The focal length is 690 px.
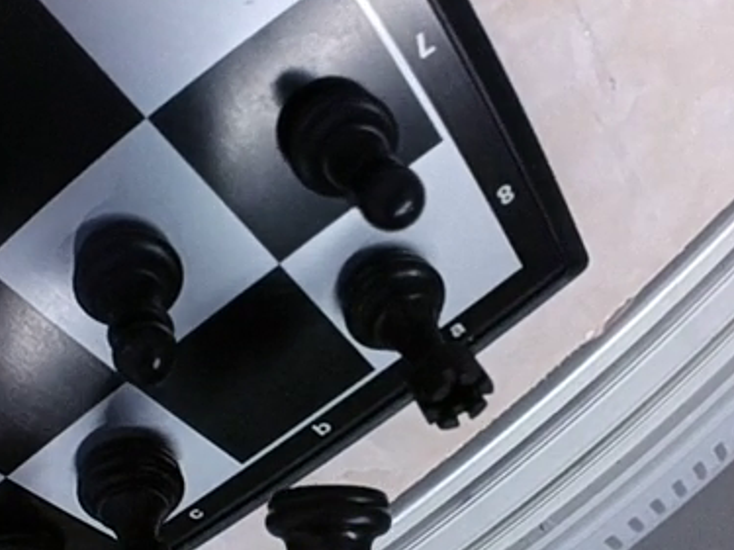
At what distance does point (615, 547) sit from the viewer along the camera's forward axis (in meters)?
0.25

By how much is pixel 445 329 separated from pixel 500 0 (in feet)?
0.20

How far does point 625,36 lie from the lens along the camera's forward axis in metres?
0.13

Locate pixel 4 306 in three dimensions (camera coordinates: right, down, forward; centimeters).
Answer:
(-5.3, 0.4, 9.2)

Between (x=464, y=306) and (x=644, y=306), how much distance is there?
2.97 inches

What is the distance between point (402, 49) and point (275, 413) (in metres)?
0.07

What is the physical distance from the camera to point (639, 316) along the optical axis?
6.92 inches

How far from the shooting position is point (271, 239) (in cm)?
10.3

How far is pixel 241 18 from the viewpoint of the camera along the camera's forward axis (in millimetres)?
83

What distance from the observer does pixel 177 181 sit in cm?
9.2

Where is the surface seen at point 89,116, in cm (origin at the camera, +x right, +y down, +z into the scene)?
(-3.5, -2.1, 8.3)

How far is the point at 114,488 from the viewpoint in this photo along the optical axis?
107 millimetres

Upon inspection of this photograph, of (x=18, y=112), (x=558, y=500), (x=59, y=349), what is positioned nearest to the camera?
(x=18, y=112)

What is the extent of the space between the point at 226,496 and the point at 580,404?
10.6cm

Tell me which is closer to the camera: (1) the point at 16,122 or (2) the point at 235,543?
(1) the point at 16,122

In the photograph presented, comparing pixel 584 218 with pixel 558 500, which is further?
pixel 558 500

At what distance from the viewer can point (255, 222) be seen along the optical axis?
101 mm

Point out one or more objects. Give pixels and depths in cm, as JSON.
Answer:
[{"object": "metal rail", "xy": [703, 478], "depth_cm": 24.8}]
